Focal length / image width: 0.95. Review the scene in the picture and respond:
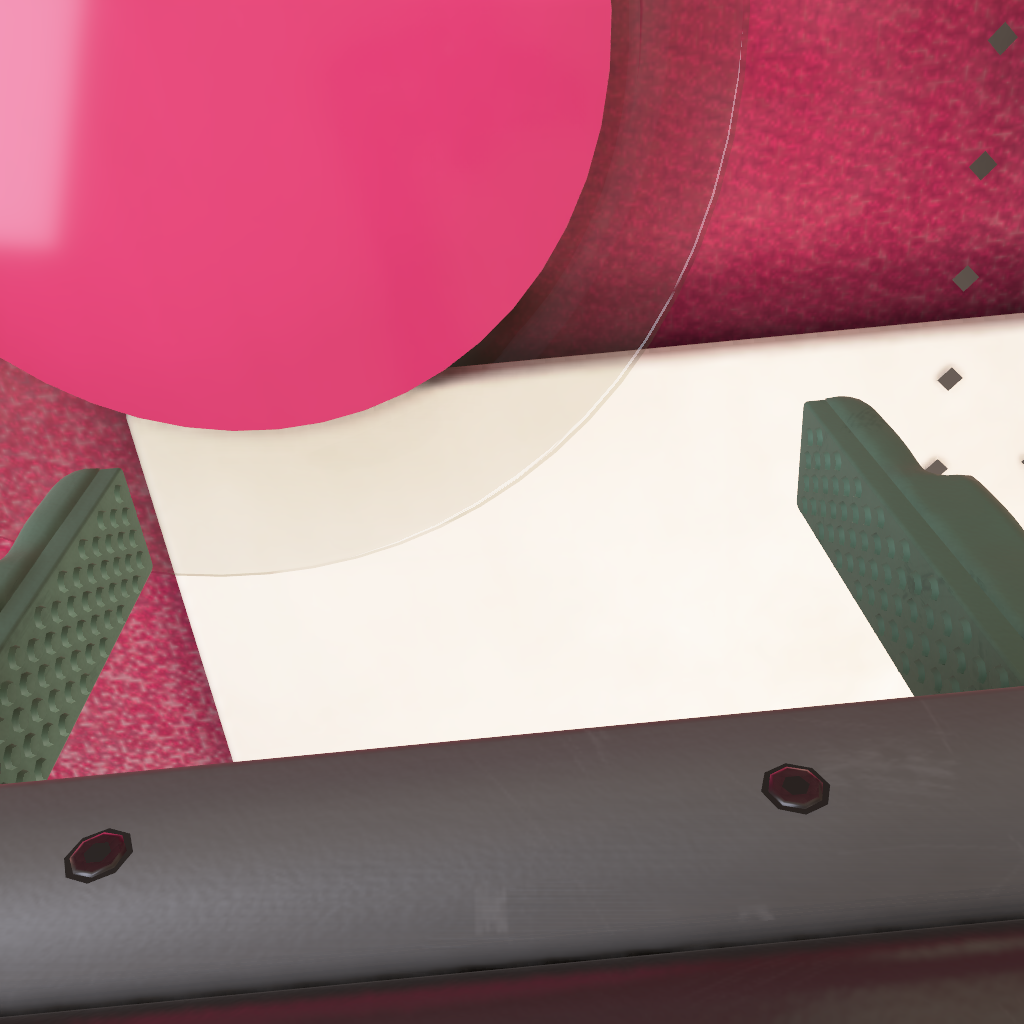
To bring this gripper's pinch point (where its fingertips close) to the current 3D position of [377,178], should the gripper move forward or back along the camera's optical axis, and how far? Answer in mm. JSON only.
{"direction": "forward", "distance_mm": 162}

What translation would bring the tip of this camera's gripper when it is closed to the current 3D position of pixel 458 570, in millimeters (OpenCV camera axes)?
(-16, 29, 252)

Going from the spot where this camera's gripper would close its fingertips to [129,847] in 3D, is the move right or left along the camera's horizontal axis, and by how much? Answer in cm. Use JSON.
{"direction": "left", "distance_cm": 2.0}

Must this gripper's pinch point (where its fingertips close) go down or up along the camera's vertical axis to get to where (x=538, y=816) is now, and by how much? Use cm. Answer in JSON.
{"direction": "down", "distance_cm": 2.6}

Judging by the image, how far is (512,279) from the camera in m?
0.345

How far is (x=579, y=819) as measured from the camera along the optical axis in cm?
6.9

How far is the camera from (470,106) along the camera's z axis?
0.316m

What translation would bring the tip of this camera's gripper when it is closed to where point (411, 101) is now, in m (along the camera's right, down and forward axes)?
(-0.025, -0.128, 0.150)

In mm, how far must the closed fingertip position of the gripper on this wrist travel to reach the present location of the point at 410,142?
197

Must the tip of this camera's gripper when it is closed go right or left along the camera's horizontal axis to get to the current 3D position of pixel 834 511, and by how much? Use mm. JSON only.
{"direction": "right", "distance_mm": 56}

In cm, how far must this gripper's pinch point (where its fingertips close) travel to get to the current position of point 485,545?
24.7

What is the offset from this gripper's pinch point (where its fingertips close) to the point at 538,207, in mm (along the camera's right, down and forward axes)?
(16, -100, 169)

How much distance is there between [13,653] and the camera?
118mm

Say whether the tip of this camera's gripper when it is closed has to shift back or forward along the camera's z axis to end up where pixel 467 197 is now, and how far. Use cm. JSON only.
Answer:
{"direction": "forward", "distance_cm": 16.6}

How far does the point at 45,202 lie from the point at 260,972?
1.069 ft

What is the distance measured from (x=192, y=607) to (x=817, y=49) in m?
0.328

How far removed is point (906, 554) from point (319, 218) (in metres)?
0.261

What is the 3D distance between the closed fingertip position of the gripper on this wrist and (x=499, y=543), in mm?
246

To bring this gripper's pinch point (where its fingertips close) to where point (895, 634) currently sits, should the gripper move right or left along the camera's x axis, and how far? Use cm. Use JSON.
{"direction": "right", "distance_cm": 5.8}

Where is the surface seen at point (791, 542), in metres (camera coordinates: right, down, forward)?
(0.119, 0.013, 0.416)
